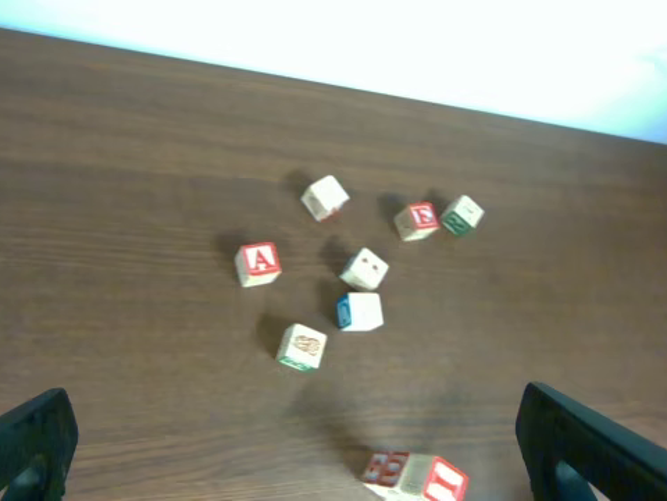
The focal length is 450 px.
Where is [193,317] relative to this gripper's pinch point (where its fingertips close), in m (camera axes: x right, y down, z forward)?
(-0.116, 0.026, 0.296)

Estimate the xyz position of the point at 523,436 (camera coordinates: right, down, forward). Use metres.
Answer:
(0.040, 0.039, 0.098)

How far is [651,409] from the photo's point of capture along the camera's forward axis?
0.555 m

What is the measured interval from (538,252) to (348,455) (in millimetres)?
359

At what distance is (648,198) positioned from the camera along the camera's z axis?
729mm

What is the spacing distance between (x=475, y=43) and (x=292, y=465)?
1.618 feet

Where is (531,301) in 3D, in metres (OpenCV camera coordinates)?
(0.233, 0.060, 0.551)

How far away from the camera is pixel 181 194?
1.414 feet

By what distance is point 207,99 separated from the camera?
485 mm

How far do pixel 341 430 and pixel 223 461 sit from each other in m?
0.107

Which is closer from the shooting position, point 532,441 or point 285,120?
point 532,441

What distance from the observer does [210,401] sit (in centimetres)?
36.9

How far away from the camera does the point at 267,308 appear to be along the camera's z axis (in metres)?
0.421

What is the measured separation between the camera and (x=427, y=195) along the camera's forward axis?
55.5 centimetres

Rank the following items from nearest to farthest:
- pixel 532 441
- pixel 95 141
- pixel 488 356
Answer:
pixel 532 441 → pixel 95 141 → pixel 488 356

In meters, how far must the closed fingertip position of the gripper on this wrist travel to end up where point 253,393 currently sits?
0.310

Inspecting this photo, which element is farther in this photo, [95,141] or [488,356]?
[488,356]

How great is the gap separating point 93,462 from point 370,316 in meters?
0.255

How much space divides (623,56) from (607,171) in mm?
186

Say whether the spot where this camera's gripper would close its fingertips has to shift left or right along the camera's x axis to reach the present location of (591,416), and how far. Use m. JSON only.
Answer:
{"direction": "right", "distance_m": 0.053}

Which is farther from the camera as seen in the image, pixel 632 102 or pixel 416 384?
pixel 632 102

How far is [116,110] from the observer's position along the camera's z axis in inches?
17.27

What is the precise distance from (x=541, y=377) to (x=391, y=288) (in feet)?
0.648

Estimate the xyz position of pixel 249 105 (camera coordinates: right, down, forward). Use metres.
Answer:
(-0.096, -0.164, 0.505)

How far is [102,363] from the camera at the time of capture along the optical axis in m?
0.348

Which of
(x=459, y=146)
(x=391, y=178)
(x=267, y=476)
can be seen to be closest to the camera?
(x=267, y=476)

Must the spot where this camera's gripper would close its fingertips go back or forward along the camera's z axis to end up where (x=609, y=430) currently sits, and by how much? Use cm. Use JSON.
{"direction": "back", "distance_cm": 1.8}
